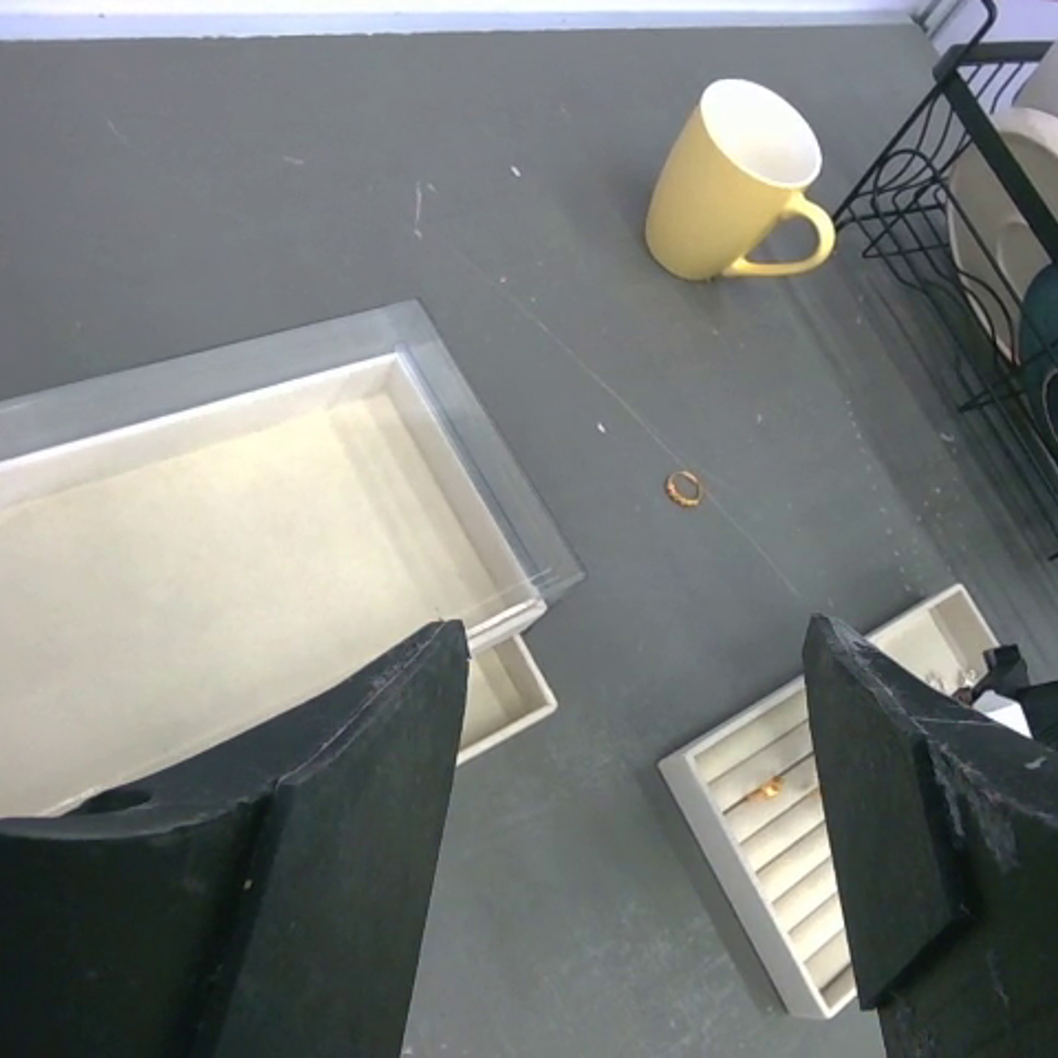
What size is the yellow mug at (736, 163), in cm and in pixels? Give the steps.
True size ~ 11.3 cm
Opposite edges: (732, 79), (742, 273)
Size in the image = sqrt((742 - 732)**2 + (273 - 79)**2) = 194 px
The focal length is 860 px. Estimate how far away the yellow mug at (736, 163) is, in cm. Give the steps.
Depth = focal length * true size / size in the image = 860 * 11.3 / 194 = 50.1 cm
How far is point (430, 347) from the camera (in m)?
0.346
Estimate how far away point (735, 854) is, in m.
0.394
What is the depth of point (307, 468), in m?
0.364
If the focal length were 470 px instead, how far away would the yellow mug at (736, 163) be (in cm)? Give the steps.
Depth = focal length * true size / size in the image = 470 * 11.3 / 194 = 27.4 cm
